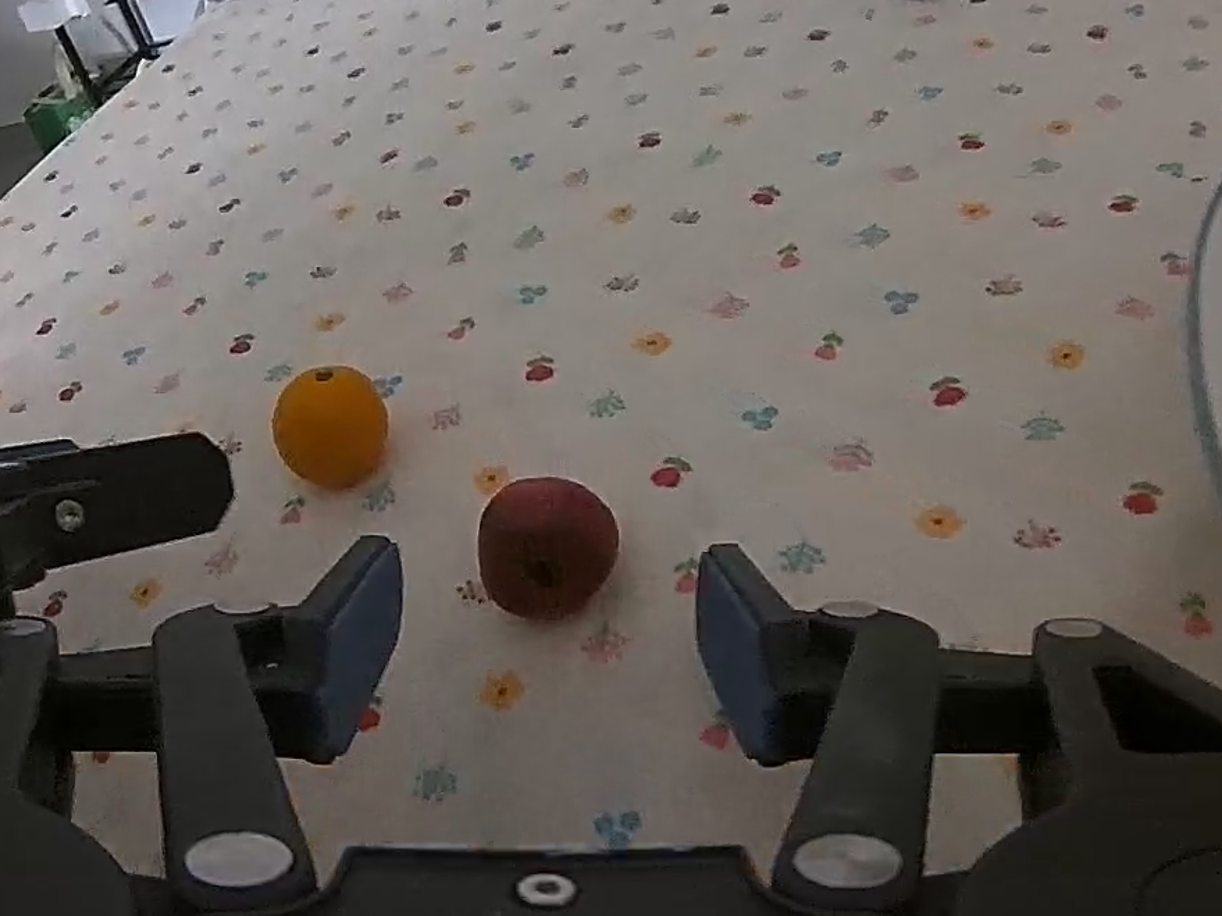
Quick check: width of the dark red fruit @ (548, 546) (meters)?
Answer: I'd put it at 0.024 meters.
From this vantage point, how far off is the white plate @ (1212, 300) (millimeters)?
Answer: 140 millimeters or so.
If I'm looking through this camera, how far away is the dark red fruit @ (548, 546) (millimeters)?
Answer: It's about 172 millimeters away.
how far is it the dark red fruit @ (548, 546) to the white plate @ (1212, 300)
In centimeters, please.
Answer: Looks like 11.7 centimeters.
